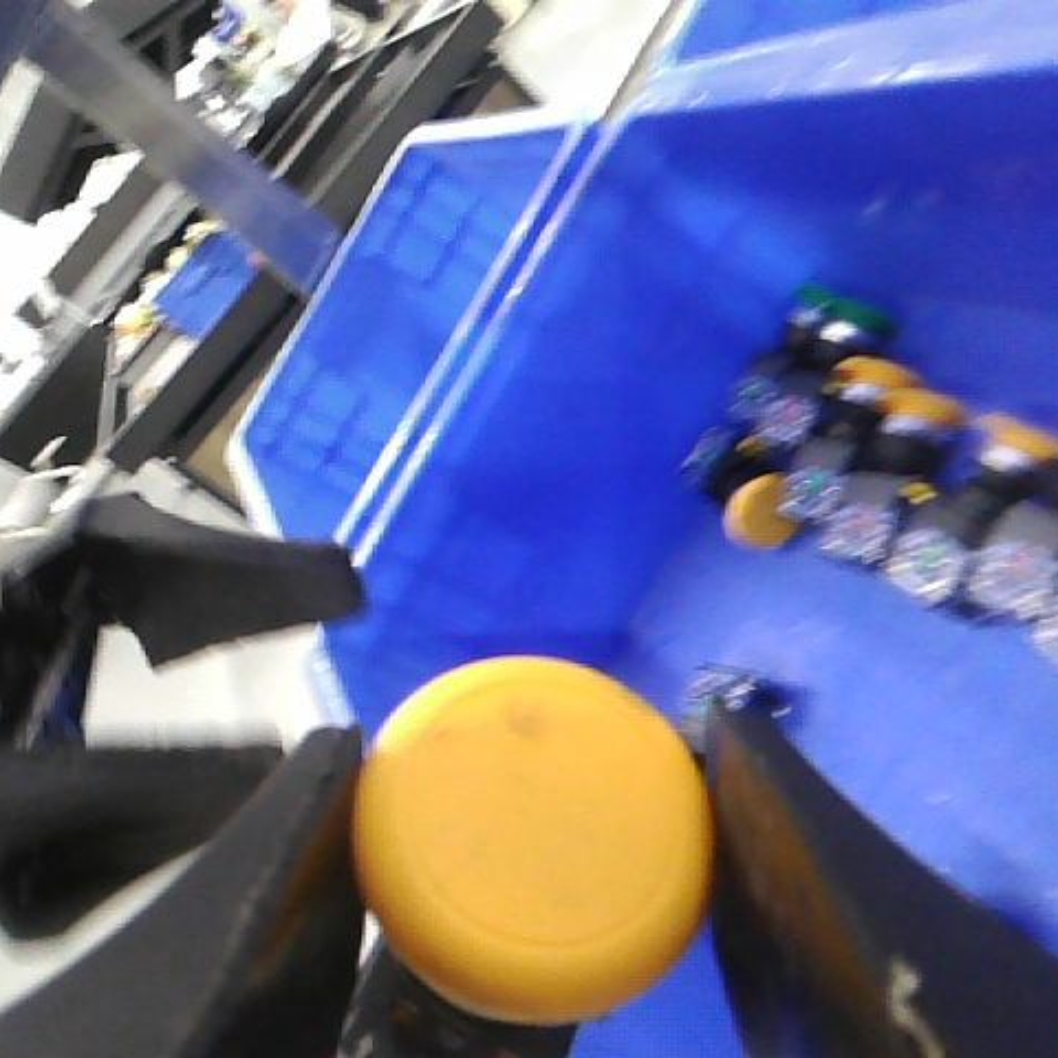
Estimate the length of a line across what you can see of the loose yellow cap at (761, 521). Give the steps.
Actual size: about 3.5 cm
Edge pixels: (749, 484), (770, 547)
Size in the image = sqrt((770 - 749)^2 + (547 - 484)^2) = 66 px
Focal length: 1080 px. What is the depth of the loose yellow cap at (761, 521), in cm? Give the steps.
Depth = focal length * actual size / size in the image = 1080 * 3.5 / 66 = 57.3 cm
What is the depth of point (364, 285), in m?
0.980
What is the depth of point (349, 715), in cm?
49.4
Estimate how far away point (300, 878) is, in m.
0.086
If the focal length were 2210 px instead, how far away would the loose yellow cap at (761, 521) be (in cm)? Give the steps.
Depth = focal length * actual size / size in the image = 2210 * 3.5 / 66 = 117.2 cm
